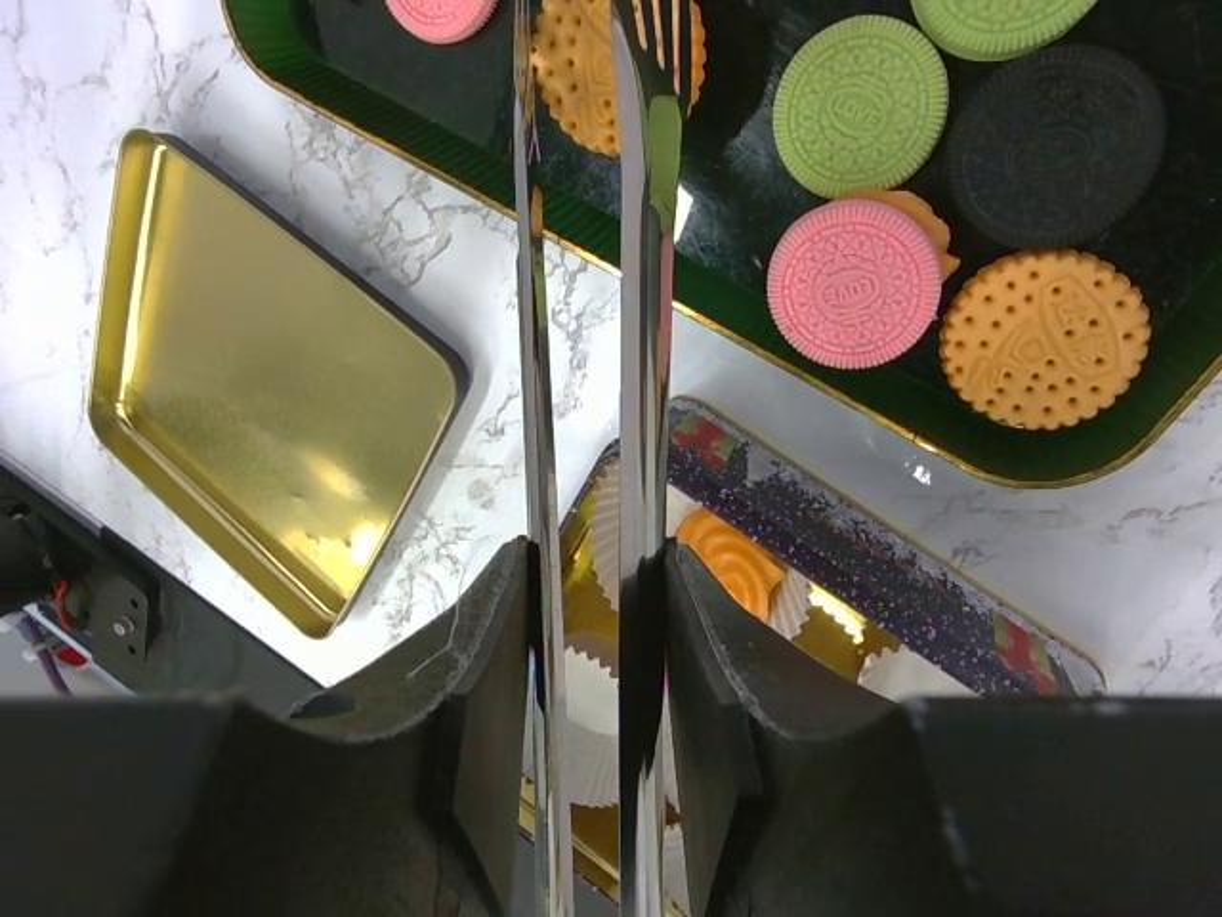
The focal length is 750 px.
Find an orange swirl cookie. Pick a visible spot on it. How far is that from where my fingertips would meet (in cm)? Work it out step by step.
Where the fingertips would meet: at (597, 565), depth ~ 14.9 cm
Orange swirl cookie: at (745, 568), depth ~ 24.3 cm
Forward = object depth - fingertip depth = 24.3 - 14.9 = 9.4 cm
Right of the fingertips ~ 4.7 cm
Down from the fingertips ~ 1.4 cm
Distance = sqrt(forward**2 + right**2 + down**2) = sqrt(9.4**2 + 4.7**2 + 1.4**2) = 10.6 cm
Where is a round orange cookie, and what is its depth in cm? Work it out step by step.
Position in the image: (1045, 333)
Edges: (1046, 253), (1046, 428)
Size in pixels = 428 - 253 = 175 px
Actual size ~ 4.6 cm
Depth = focal length * actual size / size in pixels = 750 * 4.6 / 175 = 19.7 cm
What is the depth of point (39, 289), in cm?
38.2
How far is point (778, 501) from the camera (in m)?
0.221
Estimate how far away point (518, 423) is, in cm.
28.8
